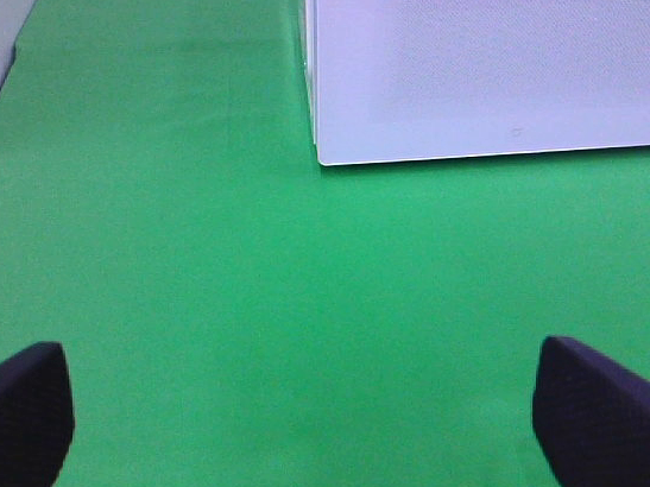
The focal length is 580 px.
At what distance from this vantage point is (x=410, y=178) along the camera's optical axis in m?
0.54

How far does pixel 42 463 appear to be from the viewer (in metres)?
0.11

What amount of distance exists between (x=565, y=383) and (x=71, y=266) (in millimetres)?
439

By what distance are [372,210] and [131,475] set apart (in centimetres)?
27.6

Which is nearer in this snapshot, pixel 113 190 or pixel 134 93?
pixel 113 190

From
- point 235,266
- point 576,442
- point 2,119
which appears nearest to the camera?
point 576,442

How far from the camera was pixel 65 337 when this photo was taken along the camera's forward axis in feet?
1.41

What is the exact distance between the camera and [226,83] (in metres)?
0.63

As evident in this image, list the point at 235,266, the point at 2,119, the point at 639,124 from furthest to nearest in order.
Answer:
the point at 2,119, the point at 639,124, the point at 235,266

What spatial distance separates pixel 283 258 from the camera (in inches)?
18.80

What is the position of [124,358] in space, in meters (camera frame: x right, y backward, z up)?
(-0.144, -0.420, -0.082)

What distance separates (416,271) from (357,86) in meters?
0.15

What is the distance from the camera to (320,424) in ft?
1.28

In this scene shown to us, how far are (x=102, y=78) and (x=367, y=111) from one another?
1.081 feet

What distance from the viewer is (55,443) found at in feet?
0.37

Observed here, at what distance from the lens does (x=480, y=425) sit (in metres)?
0.39

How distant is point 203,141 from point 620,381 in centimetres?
51.4

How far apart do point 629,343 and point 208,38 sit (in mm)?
540

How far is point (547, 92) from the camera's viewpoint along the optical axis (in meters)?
0.49

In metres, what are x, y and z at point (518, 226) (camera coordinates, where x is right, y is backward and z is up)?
(0.161, -0.497, 0.015)

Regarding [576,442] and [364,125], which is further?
[364,125]

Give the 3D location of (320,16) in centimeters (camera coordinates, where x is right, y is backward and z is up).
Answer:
(-0.3, -41.8, 16.3)

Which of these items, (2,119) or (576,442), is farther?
(2,119)
